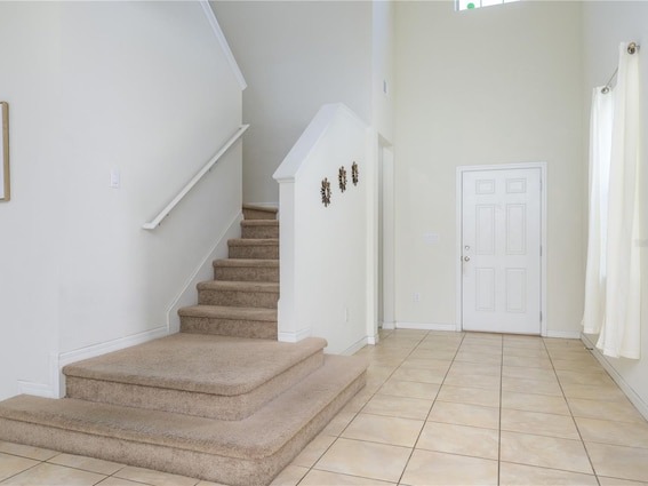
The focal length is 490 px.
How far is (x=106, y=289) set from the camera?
309 centimetres

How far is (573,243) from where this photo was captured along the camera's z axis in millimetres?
5580

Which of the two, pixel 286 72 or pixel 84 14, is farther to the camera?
pixel 286 72

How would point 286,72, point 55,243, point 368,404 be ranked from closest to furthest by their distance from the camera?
point 55,243 → point 368,404 → point 286,72

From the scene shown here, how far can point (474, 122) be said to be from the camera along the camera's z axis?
589cm

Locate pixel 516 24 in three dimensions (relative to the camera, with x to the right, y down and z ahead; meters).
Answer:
(2.20, -2.51, 5.74)

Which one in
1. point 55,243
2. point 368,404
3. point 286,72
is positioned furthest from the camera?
point 286,72

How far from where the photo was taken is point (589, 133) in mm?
4807

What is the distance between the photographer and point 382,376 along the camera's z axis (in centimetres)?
393

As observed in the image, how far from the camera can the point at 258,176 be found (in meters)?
5.77

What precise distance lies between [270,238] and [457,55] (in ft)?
10.8

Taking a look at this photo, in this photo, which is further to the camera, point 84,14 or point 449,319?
point 449,319

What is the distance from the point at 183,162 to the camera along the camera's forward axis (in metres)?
3.88

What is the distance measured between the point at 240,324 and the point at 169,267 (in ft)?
2.31

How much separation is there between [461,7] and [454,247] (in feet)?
9.62

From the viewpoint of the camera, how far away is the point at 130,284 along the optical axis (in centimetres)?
330

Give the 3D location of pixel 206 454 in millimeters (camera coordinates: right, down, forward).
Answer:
(-528, 947, 2200)

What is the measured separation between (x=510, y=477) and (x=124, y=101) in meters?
3.11

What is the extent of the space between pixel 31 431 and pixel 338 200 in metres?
2.79

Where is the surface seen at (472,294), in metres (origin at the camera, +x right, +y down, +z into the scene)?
(1.77, 0.61, 5.94)

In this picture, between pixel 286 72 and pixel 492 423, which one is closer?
pixel 492 423

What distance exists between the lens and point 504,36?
227 inches

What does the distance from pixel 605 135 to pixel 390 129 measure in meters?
2.43
